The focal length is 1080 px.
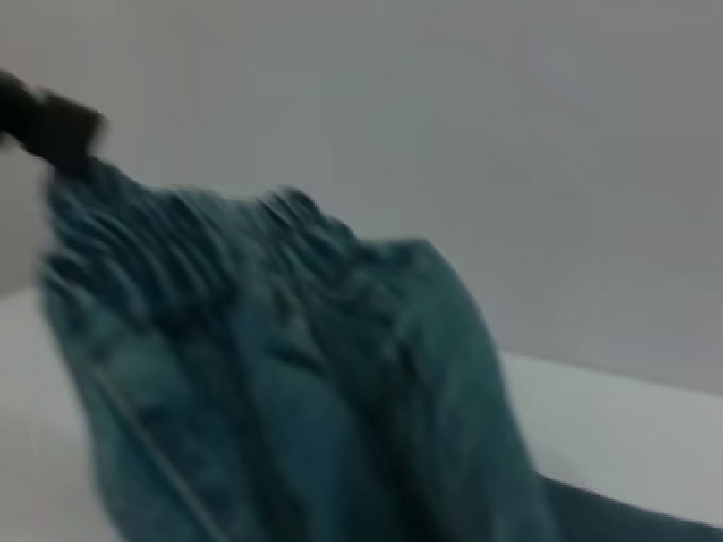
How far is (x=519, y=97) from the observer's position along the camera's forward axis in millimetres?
479

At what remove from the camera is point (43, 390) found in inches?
23.68

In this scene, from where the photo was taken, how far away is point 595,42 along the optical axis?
442 millimetres

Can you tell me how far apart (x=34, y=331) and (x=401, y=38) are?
0.334 meters

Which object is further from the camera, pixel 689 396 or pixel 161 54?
pixel 161 54

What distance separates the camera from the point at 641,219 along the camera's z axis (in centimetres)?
45.9

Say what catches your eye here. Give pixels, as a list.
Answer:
- gathered waist (174, 224)

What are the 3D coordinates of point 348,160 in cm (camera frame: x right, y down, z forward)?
(-0.7, -5.9, 57.1)

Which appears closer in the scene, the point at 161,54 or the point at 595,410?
the point at 595,410

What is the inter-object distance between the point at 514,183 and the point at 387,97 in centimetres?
8.2

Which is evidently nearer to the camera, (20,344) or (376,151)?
(376,151)

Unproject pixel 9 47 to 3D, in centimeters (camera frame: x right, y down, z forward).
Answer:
(-24.3, -15.5, 76.2)

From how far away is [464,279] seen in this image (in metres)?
0.545

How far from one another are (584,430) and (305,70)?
0.237m

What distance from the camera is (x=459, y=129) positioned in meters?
0.510

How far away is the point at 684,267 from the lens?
1.486 ft

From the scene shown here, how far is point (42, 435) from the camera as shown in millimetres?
543

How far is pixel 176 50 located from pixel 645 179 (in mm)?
305
